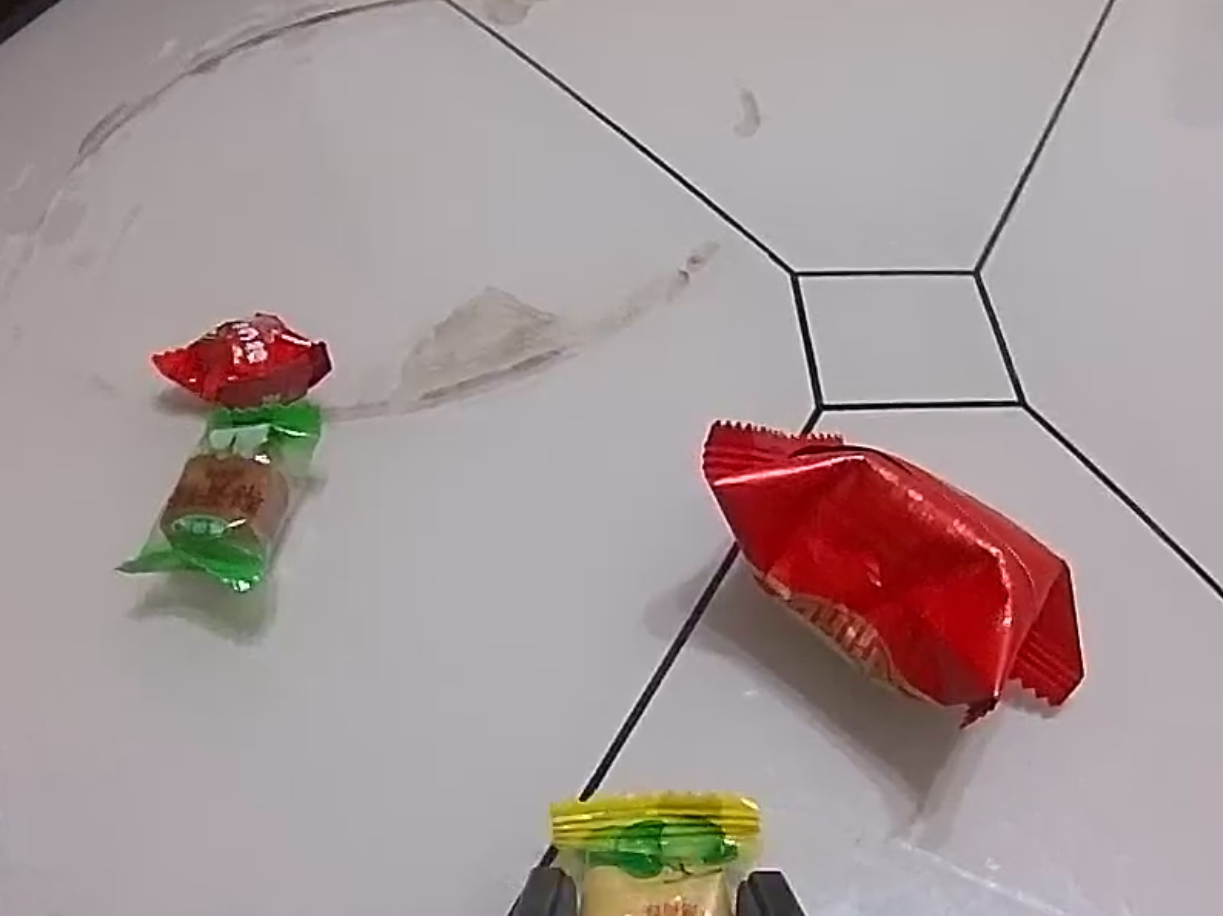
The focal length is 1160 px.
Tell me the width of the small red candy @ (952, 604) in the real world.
32 millimetres.
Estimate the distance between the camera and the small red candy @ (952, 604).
170 millimetres.
